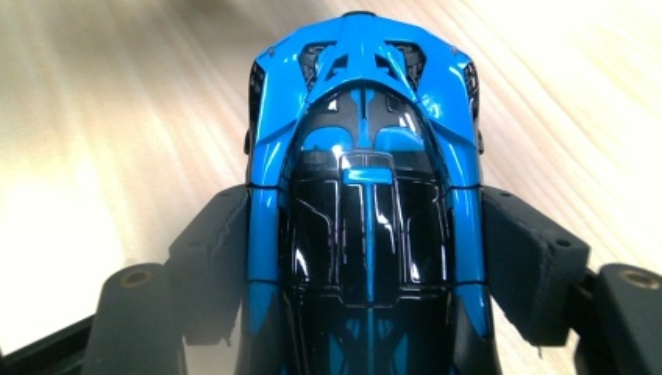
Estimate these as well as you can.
Question: how far away is the car at pixel x=367, y=164 from the camera in this shot
Use cm. A rough figure will do. Don't use digits.
Answer: Eight centimetres

Question: Depth of the spot at pixel x=294, y=171 from the viewer, in cm? A rough figure will do. Don't use digits.
Answer: Eight centimetres

Question: What depth would a depth sensor at the camera report for the spot at pixel x=498, y=321, in cm? A rough figure will do. Don't use digits.
Answer: Thirteen centimetres

Question: Please determine whether the spot at pixel x=402, y=239 is closer to the camera than the spot at pixel x=605, y=71. Return a boolean.
Answer: True

Question: distance from camera to the spot at pixel x=292, y=91, in cm? A rough figure will do. Don't use digits.
Answer: Nine centimetres

Question: The spot at pixel x=336, y=189 — depth, in cm? A rough figure will do. Don't use digits.
Answer: Eight centimetres

Question: What's the z-distance of the spot at pixel x=472, y=116 from the camera, in cm? A rough figure will do. Don't use digits.
Answer: Eight centimetres

